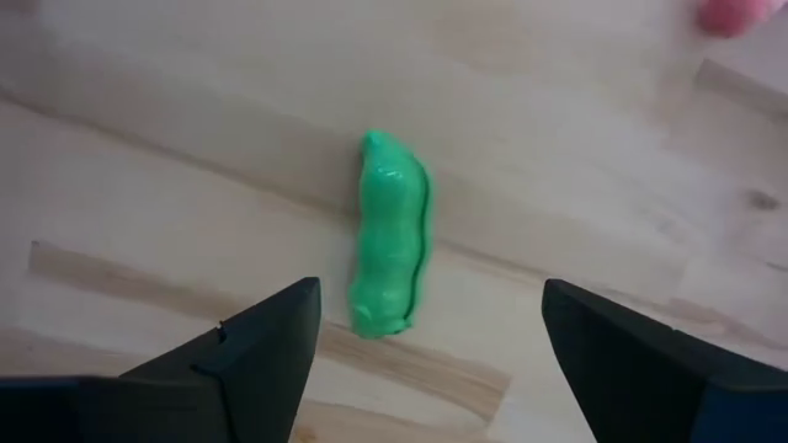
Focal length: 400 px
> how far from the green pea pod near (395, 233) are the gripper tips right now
about 6.6 cm
